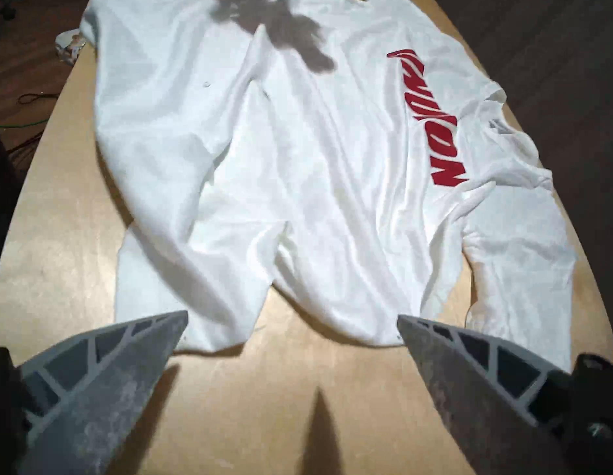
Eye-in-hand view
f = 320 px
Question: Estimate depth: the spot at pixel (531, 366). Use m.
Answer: It's 0.065 m away.

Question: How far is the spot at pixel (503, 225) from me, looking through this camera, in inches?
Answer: Roughly 13.1 in from the viewpoint.

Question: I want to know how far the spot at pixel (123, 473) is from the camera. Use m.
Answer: 0.128 m, roughly.

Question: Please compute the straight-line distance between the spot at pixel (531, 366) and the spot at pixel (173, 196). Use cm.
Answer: I'd say 17.8 cm.

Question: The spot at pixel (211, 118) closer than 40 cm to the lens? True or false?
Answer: true

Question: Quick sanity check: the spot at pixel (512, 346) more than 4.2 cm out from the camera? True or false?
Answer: true

